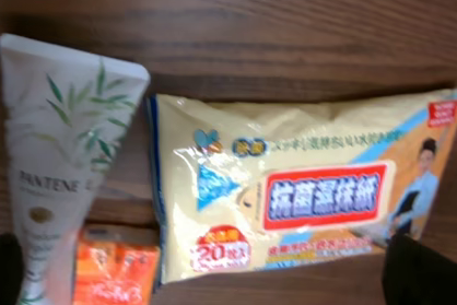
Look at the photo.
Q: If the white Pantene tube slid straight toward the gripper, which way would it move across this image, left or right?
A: Right.
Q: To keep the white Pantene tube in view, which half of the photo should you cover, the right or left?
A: Right.
